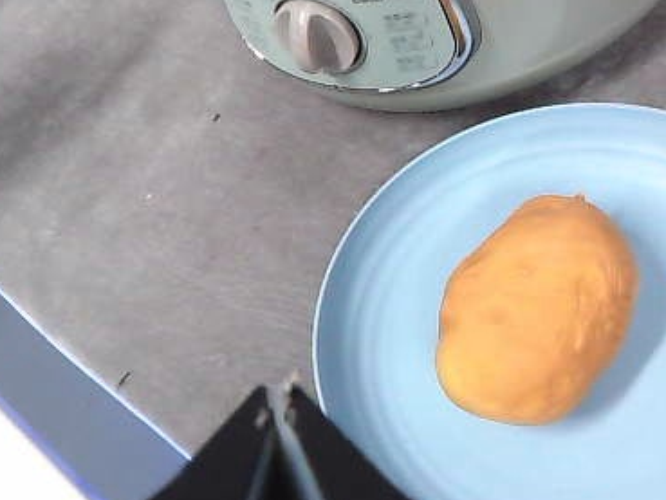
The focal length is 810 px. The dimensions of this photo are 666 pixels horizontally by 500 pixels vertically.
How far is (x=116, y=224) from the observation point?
0.45 meters

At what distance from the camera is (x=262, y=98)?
0.46 meters

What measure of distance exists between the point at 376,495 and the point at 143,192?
37.9cm

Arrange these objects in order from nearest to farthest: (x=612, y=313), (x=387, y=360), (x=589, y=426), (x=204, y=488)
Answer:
(x=204, y=488)
(x=612, y=313)
(x=589, y=426)
(x=387, y=360)

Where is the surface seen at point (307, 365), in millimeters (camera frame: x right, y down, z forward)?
(-12, 53, 370)

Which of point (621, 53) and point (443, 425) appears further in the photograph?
point (621, 53)

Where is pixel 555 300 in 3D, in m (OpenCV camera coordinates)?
(0.076, 0.017, 0.287)

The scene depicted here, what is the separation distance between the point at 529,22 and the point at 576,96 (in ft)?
0.22

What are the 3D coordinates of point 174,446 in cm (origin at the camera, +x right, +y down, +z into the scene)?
(-7.4, 9.1, 37.3)

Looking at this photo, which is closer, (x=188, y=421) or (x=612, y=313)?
(x=612, y=313)

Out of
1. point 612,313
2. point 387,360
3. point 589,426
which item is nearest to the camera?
point 612,313

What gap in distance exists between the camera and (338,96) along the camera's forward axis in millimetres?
393

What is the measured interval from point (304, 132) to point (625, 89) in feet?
0.52

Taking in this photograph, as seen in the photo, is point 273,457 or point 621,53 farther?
point 621,53

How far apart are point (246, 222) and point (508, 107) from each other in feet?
0.46

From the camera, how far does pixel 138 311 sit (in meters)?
0.41

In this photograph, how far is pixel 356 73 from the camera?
357 mm

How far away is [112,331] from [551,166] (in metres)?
0.23

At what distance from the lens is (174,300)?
1.346 ft

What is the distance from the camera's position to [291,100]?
449 mm

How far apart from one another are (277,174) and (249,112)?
0.160ft

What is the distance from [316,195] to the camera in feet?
1.35

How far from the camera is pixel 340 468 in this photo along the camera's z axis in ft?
0.33
